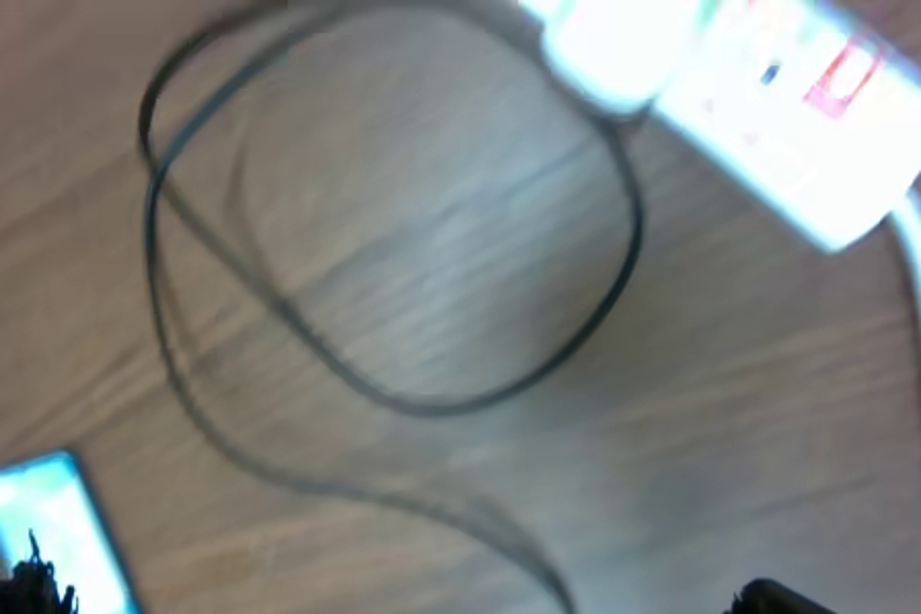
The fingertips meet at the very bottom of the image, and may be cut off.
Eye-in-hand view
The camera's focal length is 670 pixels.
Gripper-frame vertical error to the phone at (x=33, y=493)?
Go 163mm down.
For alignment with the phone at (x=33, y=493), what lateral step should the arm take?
Best guess: 229mm left.
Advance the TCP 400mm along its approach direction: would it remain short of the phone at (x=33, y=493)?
No.
